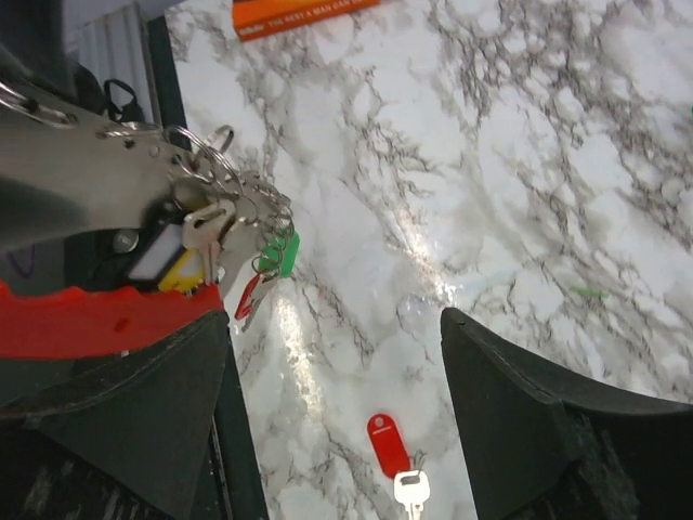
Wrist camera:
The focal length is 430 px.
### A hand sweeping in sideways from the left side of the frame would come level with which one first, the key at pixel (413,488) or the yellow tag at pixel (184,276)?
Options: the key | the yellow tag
the yellow tag

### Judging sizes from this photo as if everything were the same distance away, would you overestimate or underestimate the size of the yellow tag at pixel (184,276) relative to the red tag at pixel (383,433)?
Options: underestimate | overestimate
overestimate

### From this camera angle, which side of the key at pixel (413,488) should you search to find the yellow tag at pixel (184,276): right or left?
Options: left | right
left

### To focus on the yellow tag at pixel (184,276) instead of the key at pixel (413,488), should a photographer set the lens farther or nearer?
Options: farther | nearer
nearer

